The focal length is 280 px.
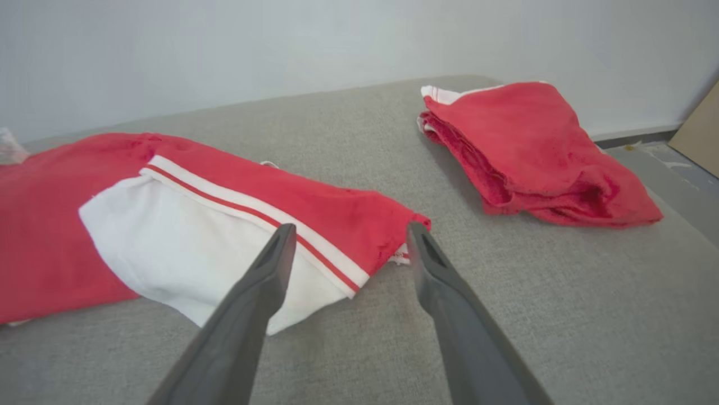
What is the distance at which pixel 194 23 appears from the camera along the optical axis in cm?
42.6

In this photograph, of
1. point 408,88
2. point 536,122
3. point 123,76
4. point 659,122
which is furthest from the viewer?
point 659,122

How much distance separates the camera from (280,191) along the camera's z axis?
172 millimetres

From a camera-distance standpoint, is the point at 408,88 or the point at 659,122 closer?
the point at 408,88

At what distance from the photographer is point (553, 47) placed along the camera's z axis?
558 millimetres

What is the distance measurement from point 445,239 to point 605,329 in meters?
0.110

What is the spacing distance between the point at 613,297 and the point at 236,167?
266mm

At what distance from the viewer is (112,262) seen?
15.5cm

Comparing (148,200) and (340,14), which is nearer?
(148,200)

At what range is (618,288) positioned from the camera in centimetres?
17.7

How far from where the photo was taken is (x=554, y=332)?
161 millimetres

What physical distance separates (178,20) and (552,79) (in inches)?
29.30

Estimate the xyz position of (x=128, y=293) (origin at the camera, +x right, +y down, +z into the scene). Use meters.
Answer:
(-0.148, 0.046, 0.170)

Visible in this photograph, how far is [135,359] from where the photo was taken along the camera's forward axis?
0.503ft

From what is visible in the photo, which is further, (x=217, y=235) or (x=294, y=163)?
(x=294, y=163)

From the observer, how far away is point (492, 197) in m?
0.189

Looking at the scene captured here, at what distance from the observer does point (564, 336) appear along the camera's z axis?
0.523ft

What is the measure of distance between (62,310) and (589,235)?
363 mm

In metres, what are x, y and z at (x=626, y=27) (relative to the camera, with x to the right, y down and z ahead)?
(0.566, -0.412, 0.549)

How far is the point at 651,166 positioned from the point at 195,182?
1.091 meters

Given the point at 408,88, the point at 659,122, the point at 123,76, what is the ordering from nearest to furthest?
the point at 408,88
the point at 123,76
the point at 659,122

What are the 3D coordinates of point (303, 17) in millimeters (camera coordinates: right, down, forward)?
(-96, -338, 450)

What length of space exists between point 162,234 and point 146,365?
0.076 meters
